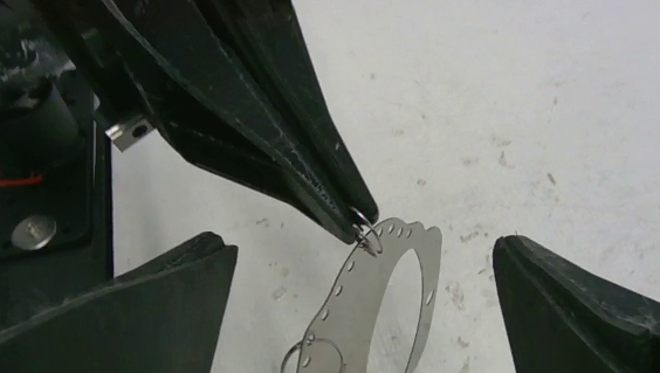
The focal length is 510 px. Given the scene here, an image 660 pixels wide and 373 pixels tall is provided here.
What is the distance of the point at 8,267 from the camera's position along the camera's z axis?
0.38 m

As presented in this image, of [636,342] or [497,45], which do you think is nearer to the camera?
[636,342]

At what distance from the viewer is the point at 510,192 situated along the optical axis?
1.321ft

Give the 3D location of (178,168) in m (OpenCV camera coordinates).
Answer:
(-0.123, -0.015, 0.429)

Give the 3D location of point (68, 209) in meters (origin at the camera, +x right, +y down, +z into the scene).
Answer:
(-0.195, 0.017, 0.397)

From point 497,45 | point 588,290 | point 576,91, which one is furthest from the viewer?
point 497,45

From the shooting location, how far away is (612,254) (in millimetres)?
364

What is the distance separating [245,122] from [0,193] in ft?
1.12

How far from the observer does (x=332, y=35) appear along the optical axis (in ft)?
1.76

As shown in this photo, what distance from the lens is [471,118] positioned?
0.46m

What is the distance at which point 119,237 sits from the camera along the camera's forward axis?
1.279 feet

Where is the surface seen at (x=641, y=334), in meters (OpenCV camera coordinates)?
(0.045, 0.021, 0.069)

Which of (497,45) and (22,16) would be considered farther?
(497,45)

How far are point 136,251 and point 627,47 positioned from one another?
51.6 cm

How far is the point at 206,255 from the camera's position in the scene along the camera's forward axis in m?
0.13

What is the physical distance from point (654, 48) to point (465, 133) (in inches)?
10.14

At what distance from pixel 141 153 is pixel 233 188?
9.0 centimetres

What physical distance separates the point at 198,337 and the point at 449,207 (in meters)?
0.30

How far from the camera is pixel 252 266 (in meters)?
0.37

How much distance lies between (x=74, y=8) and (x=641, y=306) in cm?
15.1

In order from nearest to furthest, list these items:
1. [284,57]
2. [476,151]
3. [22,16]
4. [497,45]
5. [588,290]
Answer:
[588,290] < [284,57] < [22,16] < [476,151] < [497,45]

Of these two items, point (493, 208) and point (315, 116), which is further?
point (493, 208)

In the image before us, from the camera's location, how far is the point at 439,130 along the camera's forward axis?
1.468 ft
